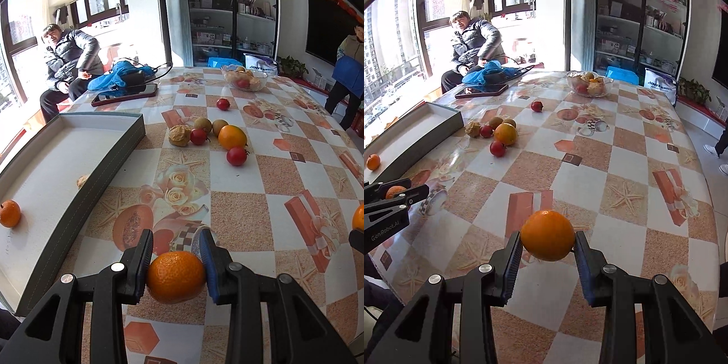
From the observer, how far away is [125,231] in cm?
15.4

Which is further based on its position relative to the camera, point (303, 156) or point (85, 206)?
point (303, 156)

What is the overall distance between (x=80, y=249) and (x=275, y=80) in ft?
2.265

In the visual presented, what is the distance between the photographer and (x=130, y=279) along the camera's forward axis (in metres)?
0.068

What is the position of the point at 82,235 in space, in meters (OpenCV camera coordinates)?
(-0.103, 0.054, 0.150)

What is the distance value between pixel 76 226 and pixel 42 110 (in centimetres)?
154.9

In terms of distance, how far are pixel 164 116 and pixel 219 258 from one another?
0.838 feet

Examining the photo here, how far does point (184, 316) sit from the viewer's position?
0.104 meters

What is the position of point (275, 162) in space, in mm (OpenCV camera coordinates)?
(127, -28, 208)

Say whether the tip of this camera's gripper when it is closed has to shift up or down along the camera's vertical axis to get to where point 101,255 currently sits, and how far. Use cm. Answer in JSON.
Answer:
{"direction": "down", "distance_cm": 2.6}

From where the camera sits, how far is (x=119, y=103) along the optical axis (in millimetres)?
342

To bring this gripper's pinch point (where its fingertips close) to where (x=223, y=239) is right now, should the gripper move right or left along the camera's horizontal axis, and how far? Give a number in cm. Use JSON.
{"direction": "right", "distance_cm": 4.3}

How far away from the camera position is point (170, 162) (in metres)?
0.210

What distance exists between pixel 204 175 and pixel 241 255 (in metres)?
0.097

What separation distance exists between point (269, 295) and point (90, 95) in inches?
21.67

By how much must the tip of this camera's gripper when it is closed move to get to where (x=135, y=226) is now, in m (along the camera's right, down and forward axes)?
(-0.039, 0.001, 0.029)

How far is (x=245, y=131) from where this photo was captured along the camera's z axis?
0.252 metres

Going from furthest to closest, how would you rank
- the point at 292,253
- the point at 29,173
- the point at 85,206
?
1. the point at 29,173
2. the point at 85,206
3. the point at 292,253

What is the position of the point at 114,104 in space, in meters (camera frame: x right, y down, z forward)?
(-0.152, -0.180, 0.344)

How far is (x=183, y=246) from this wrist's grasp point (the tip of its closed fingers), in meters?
0.022

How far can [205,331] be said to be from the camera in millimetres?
95

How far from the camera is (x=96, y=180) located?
16.5cm

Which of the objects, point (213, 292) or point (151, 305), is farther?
point (151, 305)

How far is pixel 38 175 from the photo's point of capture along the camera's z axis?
8.01 inches

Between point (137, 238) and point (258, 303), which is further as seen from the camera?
point (137, 238)

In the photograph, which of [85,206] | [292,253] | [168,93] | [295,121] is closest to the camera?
[292,253]

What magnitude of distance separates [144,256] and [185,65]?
1.700 meters
